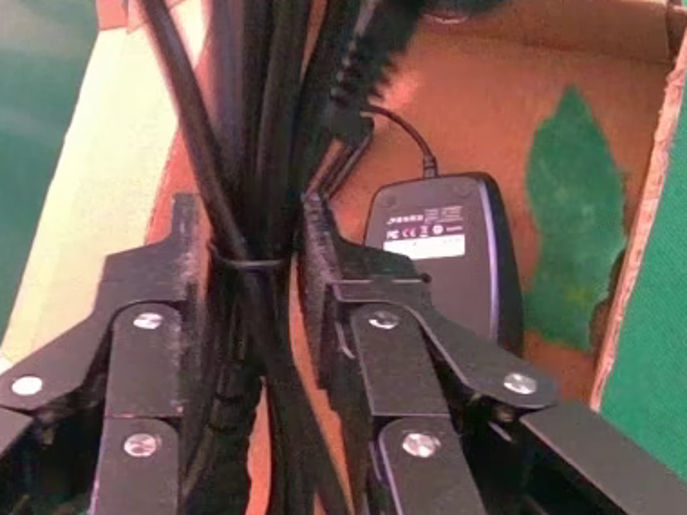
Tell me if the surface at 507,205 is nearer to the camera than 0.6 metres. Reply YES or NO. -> YES
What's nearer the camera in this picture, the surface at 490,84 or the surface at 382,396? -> the surface at 382,396
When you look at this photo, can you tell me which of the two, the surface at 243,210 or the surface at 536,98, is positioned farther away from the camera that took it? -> the surface at 536,98
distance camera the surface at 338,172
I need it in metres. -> 0.394 metres
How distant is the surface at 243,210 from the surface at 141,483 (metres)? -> 0.068 metres
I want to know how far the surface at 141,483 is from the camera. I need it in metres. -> 0.087 metres
